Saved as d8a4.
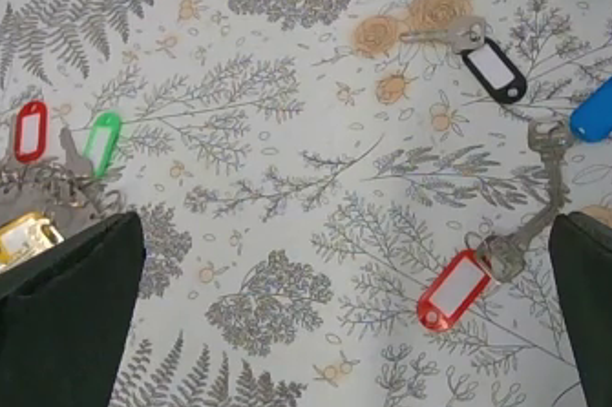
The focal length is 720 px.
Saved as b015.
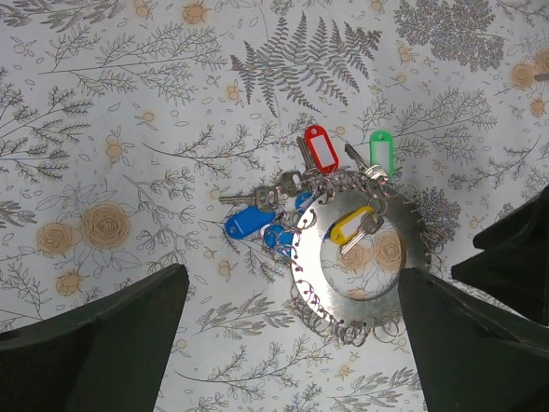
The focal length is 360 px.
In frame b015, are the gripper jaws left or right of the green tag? left
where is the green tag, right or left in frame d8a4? left
